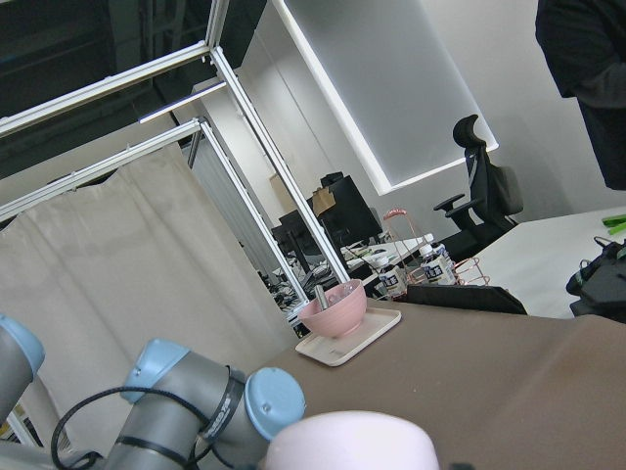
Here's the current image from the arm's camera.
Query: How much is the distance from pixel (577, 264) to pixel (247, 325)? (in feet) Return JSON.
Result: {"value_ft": 4.1}
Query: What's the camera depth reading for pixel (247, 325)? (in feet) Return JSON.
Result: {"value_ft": 6.2}
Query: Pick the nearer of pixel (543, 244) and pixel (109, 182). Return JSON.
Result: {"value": "pixel (543, 244)"}
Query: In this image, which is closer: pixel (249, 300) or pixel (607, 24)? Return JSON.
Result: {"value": "pixel (607, 24)"}
